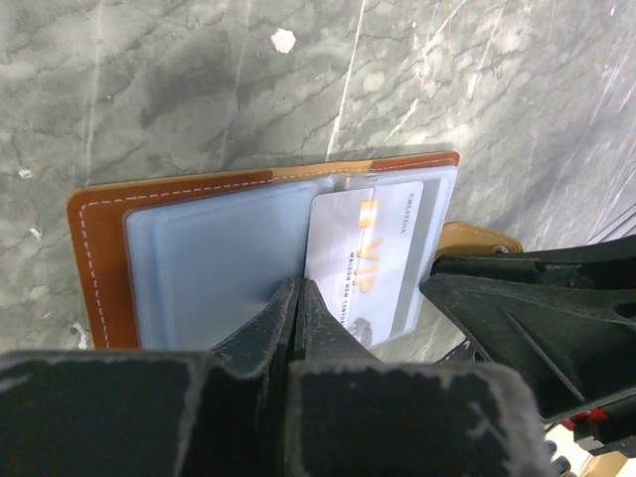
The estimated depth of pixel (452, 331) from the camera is 28 centimetres.
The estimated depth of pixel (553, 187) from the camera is 28 centimetres.
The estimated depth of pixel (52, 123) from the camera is 9 centimetres.
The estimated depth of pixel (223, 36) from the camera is 10 centimetres.
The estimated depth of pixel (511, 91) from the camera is 19 centimetres.
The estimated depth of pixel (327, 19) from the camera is 12 centimetres.
